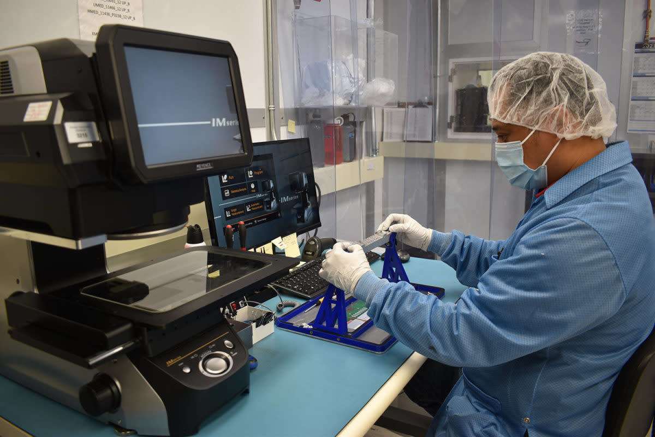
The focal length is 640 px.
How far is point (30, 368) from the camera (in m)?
1.394
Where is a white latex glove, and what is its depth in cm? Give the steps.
Position in the image: (407, 230)
Opposite edges: (384, 220), (429, 240)
Span in the image = sqrt((429 - 384)**2 + (240 - 220)**2) = 49 px
True span ~ 15.4 cm
Depth = focal length * true span / span in the image = 640 * 15.4 / 49 = 201.1 cm
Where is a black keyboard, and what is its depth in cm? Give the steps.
Position in the image: (310, 278)
Opposite edges: (275, 286), (377, 255)
Span in the image = sqrt((377 - 275)**2 + (286 - 255)**2) = 107 px
True span ~ 31.8 cm
Depth = focal length * true span / span in the image = 640 * 31.8 / 107 = 190.2 cm
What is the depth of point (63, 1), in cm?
174.5
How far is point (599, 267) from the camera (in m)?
1.350
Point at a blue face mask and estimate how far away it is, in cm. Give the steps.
Position in the image: (519, 167)
Opposite edges: (495, 144), (546, 184)
Span in the image = sqrt((546 - 495)**2 + (184 - 144)**2) = 65 px
True span ~ 16.6 cm
Depth = focal length * true span / span in the image = 640 * 16.6 / 65 = 163.4 cm
